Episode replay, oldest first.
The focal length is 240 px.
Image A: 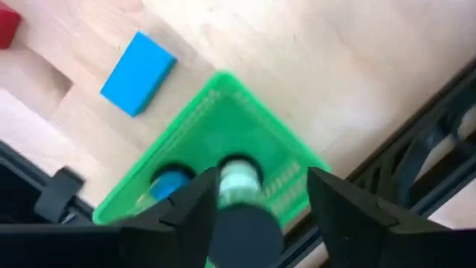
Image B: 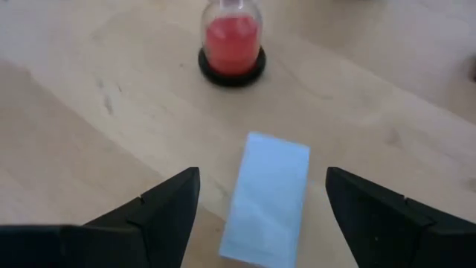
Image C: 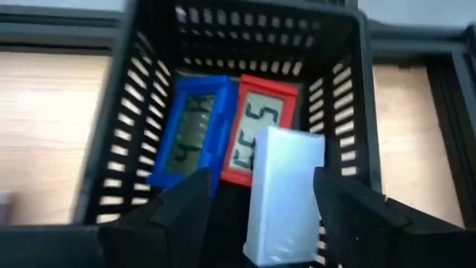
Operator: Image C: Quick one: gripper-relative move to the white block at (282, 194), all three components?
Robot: right: 10mm; down: 11mm; forward: 2mm
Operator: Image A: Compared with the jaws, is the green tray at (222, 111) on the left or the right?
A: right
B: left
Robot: B
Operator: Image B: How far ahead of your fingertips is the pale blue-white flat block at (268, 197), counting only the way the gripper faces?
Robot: 6mm
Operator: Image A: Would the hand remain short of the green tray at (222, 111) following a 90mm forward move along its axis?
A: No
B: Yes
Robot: B
